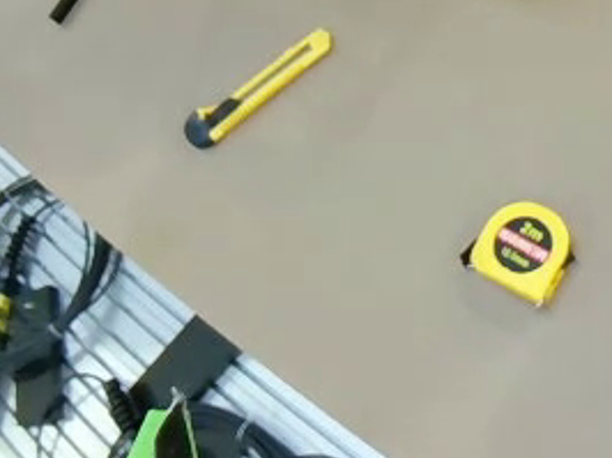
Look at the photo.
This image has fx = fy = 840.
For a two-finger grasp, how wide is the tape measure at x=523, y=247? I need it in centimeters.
About 6.0 cm.
